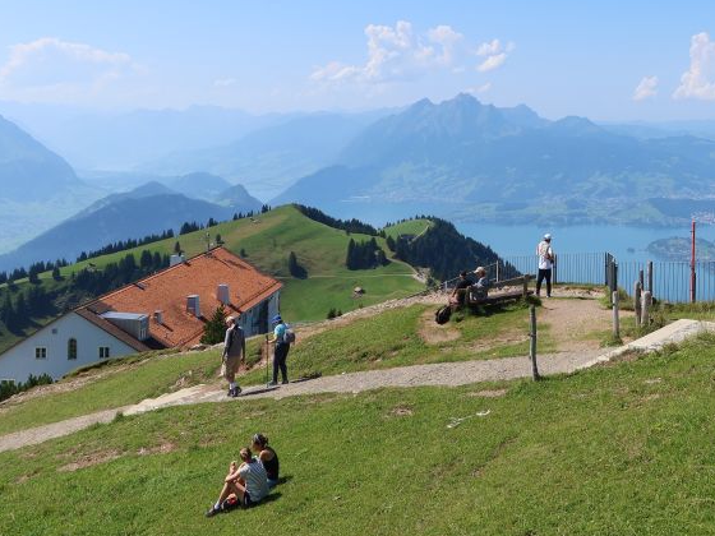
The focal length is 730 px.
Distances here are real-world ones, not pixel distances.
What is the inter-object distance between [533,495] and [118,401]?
87.1 feet

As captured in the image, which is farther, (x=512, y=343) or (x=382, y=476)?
(x=512, y=343)

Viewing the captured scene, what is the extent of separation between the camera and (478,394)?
19.7 m

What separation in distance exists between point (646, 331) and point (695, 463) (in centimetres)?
1184

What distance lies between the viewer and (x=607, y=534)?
10617mm

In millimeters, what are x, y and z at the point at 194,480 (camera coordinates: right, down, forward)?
(-3934, 5206, 18397)

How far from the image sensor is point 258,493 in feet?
53.3

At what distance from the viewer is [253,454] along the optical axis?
17.1m

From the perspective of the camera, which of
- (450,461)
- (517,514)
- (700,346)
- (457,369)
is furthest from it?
(457,369)

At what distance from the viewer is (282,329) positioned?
27.7 m

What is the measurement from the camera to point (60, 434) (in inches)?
1175

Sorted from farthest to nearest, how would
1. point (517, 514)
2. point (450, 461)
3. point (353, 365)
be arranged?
point (353, 365) > point (450, 461) > point (517, 514)

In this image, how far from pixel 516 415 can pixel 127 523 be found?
9.06 m

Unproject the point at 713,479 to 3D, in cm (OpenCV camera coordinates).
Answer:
(552, 329, 1108)

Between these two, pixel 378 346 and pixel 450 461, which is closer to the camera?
pixel 450 461

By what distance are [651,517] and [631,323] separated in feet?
50.1

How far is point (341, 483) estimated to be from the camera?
16.1m

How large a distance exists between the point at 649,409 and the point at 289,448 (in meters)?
9.10

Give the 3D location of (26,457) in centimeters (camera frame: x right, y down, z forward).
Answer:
(-1104, 637, 2563)

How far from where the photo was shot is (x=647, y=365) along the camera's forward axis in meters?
18.3

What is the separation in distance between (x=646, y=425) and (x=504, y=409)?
14.9 feet

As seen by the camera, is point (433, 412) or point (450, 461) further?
point (433, 412)

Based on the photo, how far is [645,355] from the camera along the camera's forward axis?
19.1m
